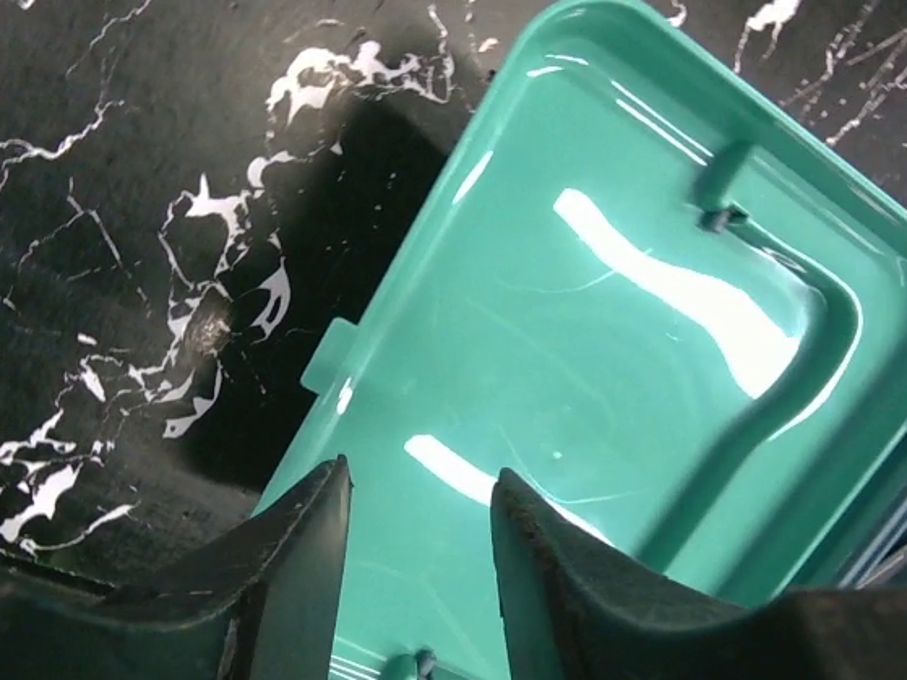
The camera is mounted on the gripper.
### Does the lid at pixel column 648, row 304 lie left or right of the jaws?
right

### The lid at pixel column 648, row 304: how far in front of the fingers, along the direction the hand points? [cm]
5.9 centimetres

